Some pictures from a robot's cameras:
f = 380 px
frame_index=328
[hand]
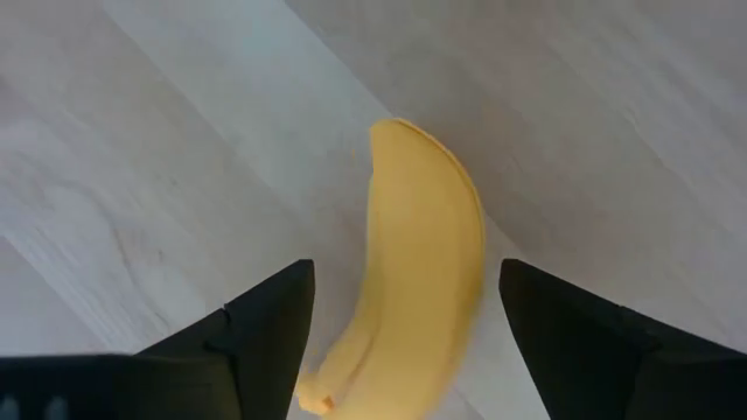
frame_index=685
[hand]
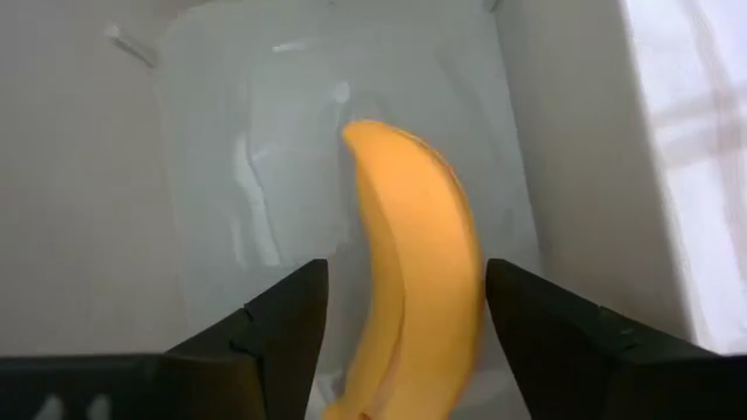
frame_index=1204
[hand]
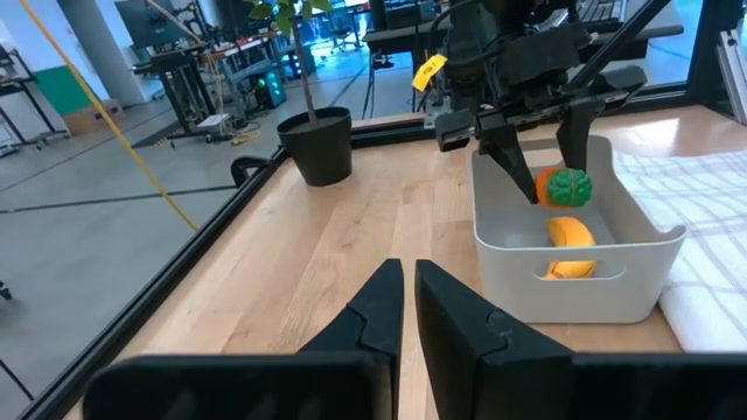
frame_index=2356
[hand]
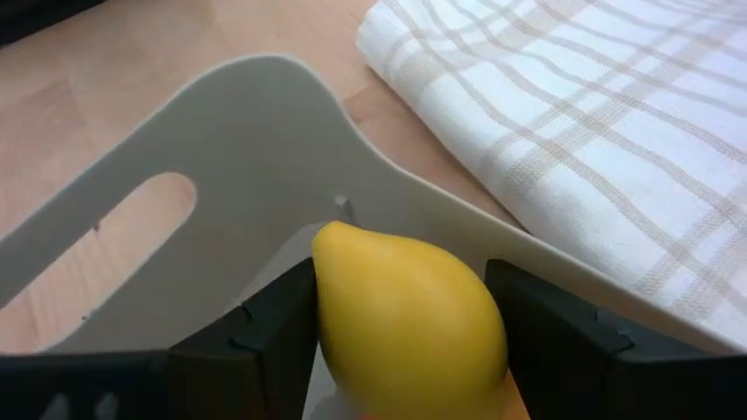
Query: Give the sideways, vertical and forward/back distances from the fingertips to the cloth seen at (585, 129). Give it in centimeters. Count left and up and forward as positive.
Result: -6.8, 3.7, 4.6
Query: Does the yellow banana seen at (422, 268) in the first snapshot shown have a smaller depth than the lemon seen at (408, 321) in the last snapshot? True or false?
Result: False
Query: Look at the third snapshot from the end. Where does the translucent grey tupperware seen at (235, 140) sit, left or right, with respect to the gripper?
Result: left
